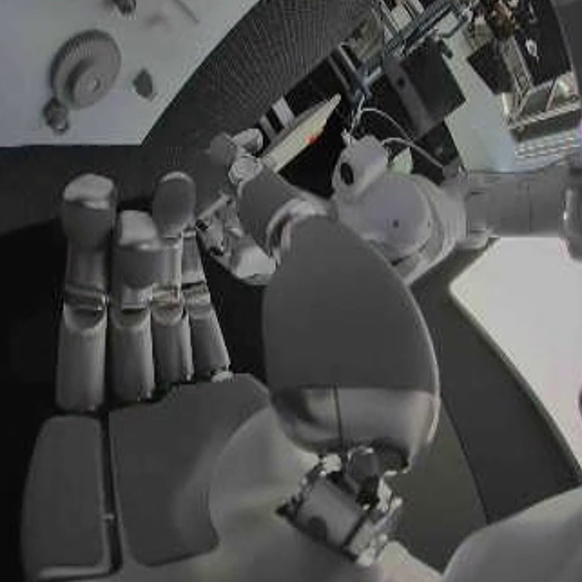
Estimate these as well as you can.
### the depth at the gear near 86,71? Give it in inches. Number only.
3.9

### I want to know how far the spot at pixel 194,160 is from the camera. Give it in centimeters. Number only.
50.9

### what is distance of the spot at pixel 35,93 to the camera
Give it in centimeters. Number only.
8.3

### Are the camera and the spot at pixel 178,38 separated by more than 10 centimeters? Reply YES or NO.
YES.

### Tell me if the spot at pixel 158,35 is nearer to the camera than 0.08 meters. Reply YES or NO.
NO.

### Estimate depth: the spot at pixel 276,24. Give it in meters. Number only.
0.264

